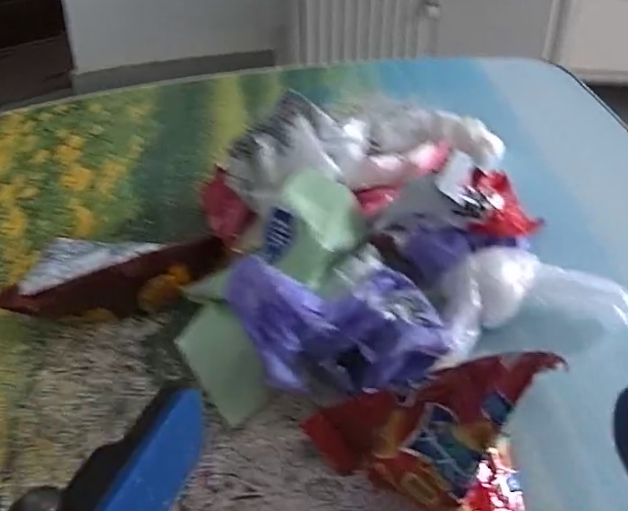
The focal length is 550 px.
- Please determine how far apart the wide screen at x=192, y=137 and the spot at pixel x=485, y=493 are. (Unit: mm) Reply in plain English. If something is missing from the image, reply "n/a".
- n/a
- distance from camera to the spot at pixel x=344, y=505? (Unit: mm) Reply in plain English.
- The depth is 185 millimeters.
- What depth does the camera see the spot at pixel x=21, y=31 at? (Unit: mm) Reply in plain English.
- It's about 1856 millimeters away.
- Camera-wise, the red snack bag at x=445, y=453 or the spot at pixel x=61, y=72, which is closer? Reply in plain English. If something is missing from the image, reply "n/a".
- Closer: the red snack bag at x=445, y=453
